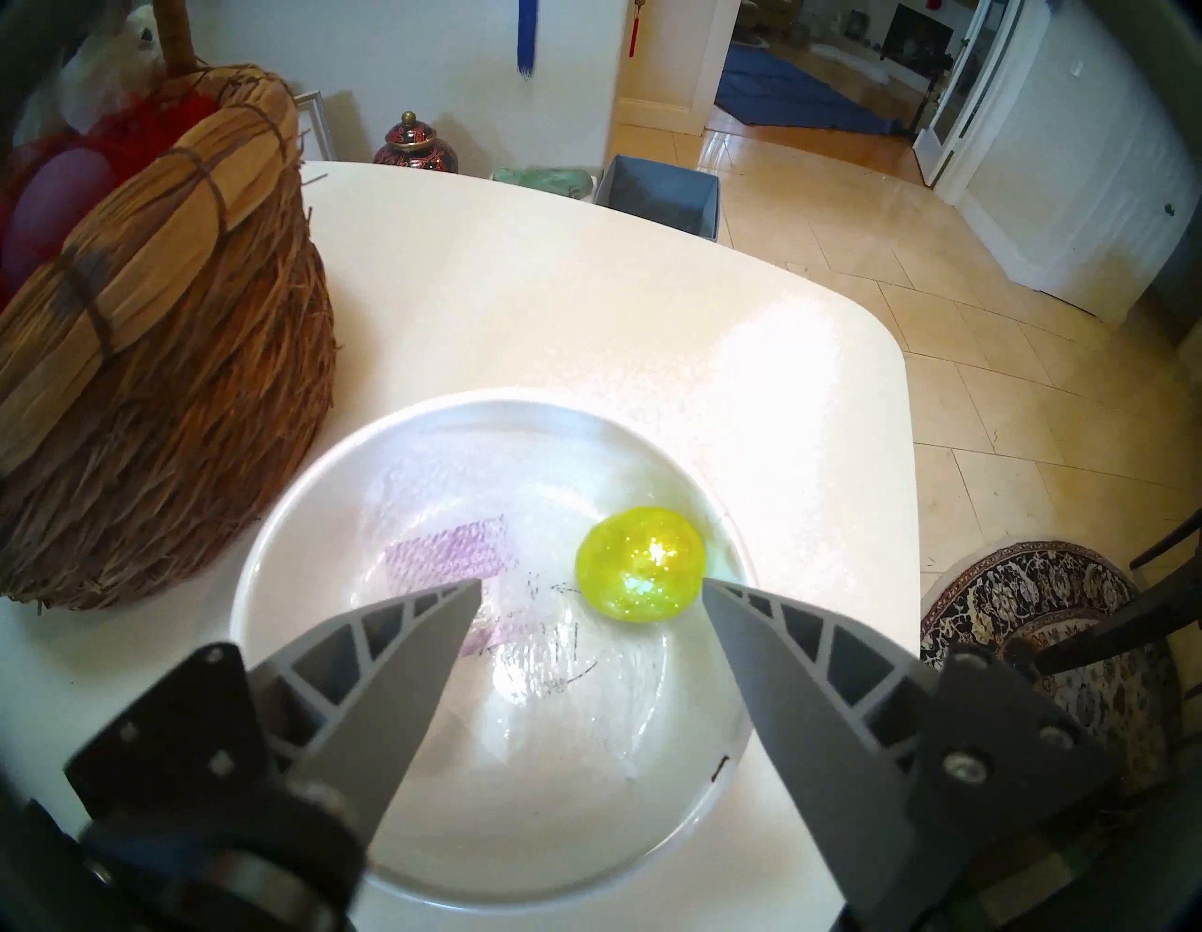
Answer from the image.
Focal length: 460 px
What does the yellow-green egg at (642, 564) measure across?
39 millimetres.
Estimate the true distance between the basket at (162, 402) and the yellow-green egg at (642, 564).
136 millimetres.
